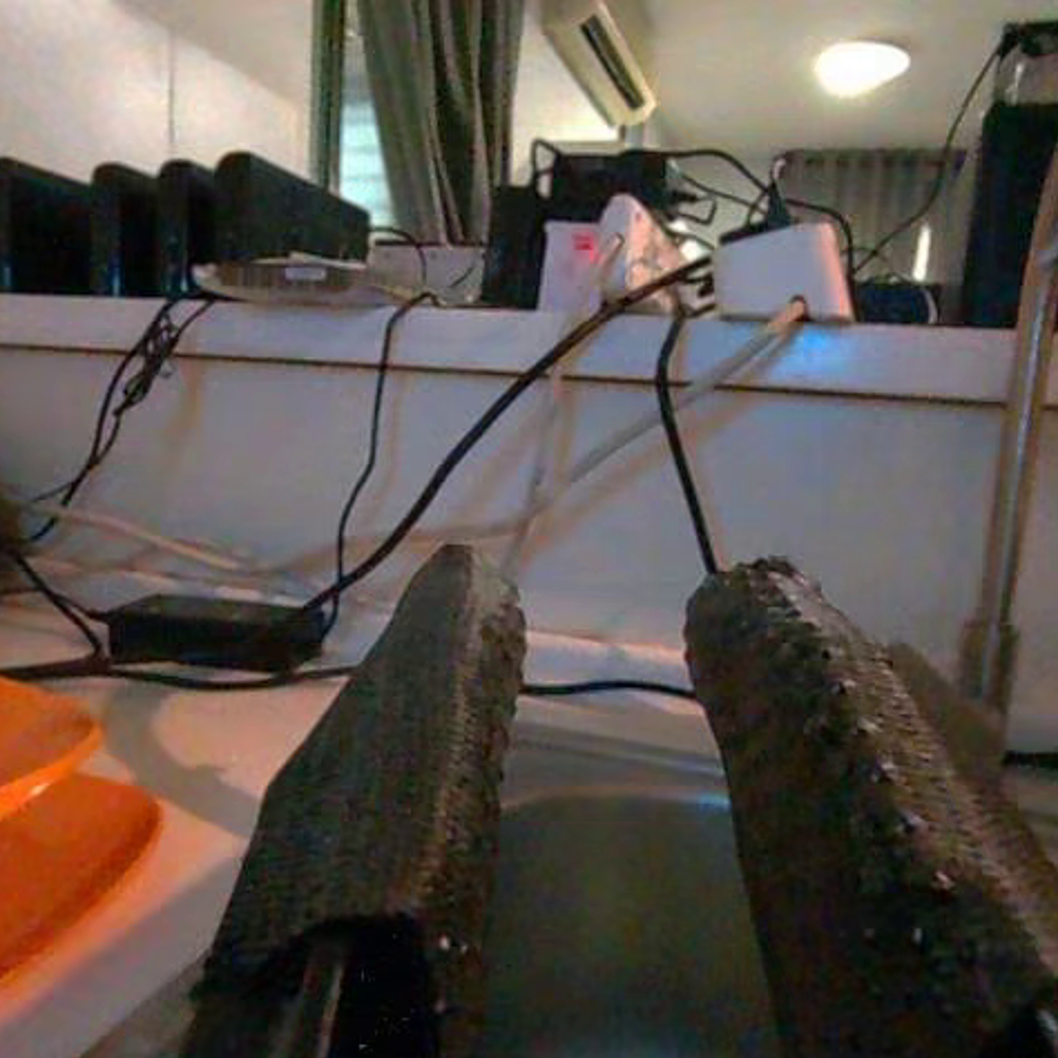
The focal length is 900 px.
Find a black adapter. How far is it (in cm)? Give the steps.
Position in the image: (193, 630)
Opposite edges: (107, 627), (321, 639)
Size in pixels = √((321 − 107)² + (639 − 627)²) = 214 px
True size ≈ 14.4 cm
Depth = focal length × true size ÷ size in pixels = 900 × 14.4 ÷ 214 = 60.6 cm
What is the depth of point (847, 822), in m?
0.064
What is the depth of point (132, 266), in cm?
71.0
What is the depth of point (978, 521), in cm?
47.5
